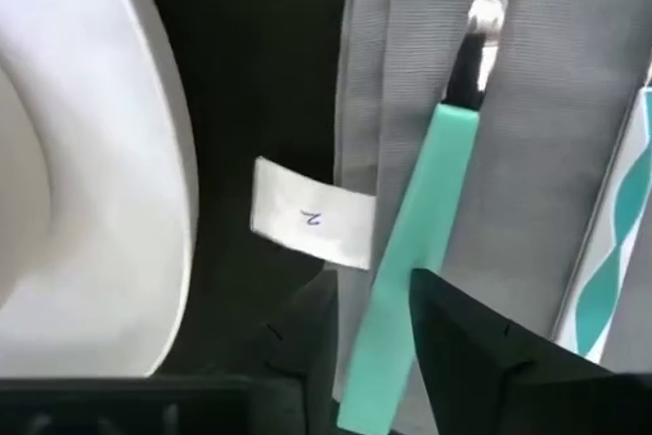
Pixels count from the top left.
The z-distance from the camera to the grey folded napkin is 10.4 centimeters.
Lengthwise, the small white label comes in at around 3.6 centimeters.
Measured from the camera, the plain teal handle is 11.5 centimeters away.
